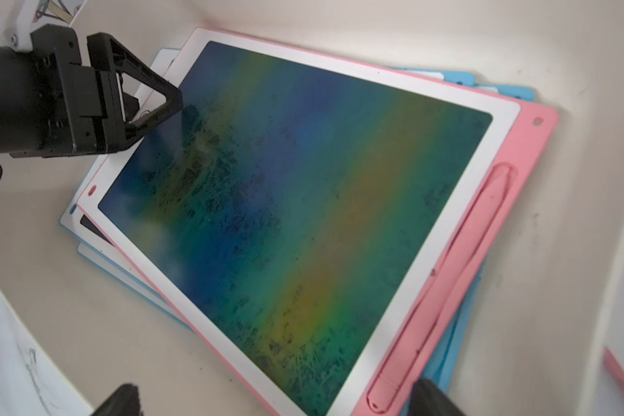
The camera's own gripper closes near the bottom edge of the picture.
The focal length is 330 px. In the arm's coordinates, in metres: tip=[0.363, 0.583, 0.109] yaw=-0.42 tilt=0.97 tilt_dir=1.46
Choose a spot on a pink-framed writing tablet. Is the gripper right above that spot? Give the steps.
Pink-framed writing tablet: pixel (295, 223)
Spot straight below the gripper: (331, 403)
Error right in the image ≈ -0.012 m
Error up in the image ≈ 0.082 m
Image right, in the arm's axes = (cos(yaw), sin(yaw)) = (cos(-0.42), sin(-0.42)) = (0.913, -0.408)
Image up, in the arm's axes = (-sin(yaw), cos(yaw)) = (0.408, 0.913)
Move = error right × image right + error up × image up = -0.012 × (0.913, -0.408) + 0.082 × (0.408, 0.913) = (0.022, 0.080) m
Target = tip + move = (0.363, 0.583) + (0.022, 0.080) = (0.385, 0.663) m
Distance to move = √(0.022² + 0.080²) = 0.083 m
Lined up (within 0.02 m)? 0.083 ≥ 0.02, so no
